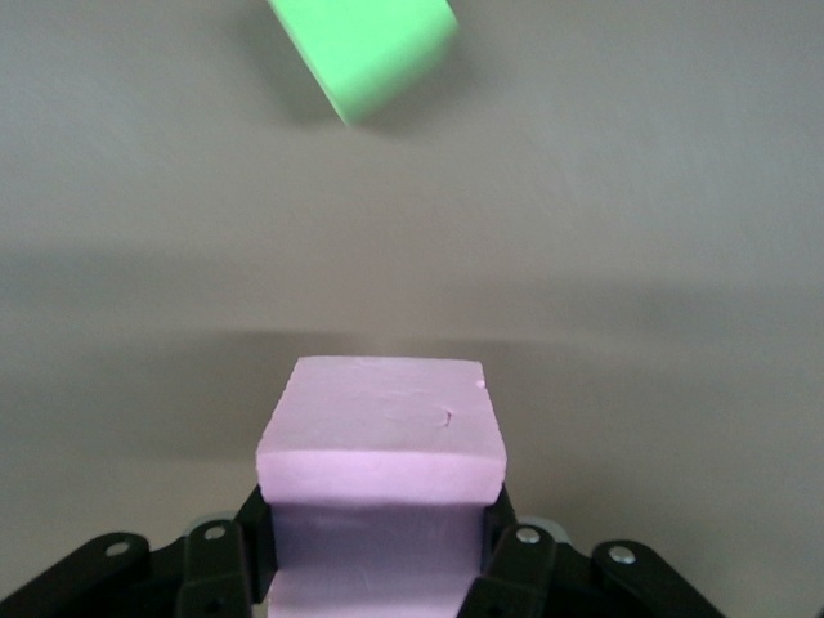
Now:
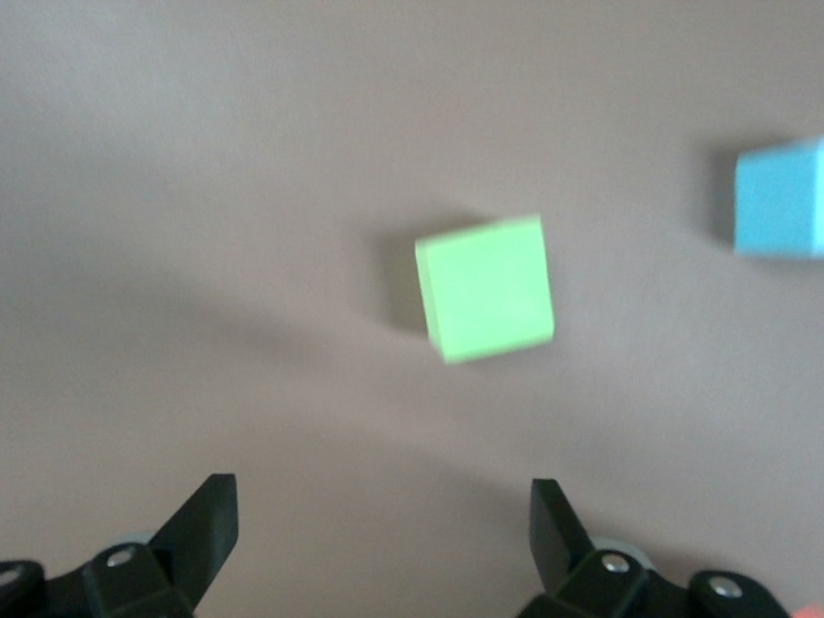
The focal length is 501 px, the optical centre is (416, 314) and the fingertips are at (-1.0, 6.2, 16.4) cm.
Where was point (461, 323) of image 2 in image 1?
[329, 37]
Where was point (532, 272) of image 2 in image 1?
out of view
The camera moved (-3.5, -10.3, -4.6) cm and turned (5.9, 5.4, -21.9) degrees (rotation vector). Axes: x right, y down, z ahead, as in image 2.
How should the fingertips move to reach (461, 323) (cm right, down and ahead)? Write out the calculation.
Same point in image 1: (329, 37)
Lens distortion: small
With the camera's turn undone = (329, 37) rotated by (-5.9, -5.4, 21.9) degrees = (383, 77)
Shift in y = 77 - 323 = -246 px
Pixels from centre = 77 - 314 = -237 px
Depth = (focal length · move down - pixels from centre · move ahead) / shift = (501 · (-10.3) - (-237) · (-4.6)) / (-246) = (-5160.3 - 1090.2) / (-246) = -6250.5 / (-246) = 25.4 cm
Right of the camera = (x - centre x) · depth / focal length = (461 - 416) · 25.4 / 501 = 2.3 cm
Down from the camera = (y - centre y) · depth / focal length = (323 - 314) · 25.4 / 501 = 0.5 cm
Offset = (right, down, depth) - fingertips = (2.3, 0.5, 25.4) - (-1.0, 6.2, 16.4) = (3.3, -5.7, 9.0) cm
Would closing now pinch that exact spot? no
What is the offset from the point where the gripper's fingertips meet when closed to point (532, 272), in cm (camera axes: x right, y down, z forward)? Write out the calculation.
Same point in image 1: out of view, so can't triangulate
Estimated depth ≈ 24.8 cm
Right of the camera = (x - centre x) · depth / focal length = (532 - 416) · 24.8 / 501 = 5.7 cm
Down from the camera = (y - centre y) · depth / focal length = (272 - 314) · 24.8 / 501 = -2.1 cm
Offset = (right, down, depth) - fingertips = (5.7, -2.1, 24.8) - (-1.0, 6.2, 16.4) = (6.7, -8.3, 8.4) cm
Would closing now pinch that exact spot? no
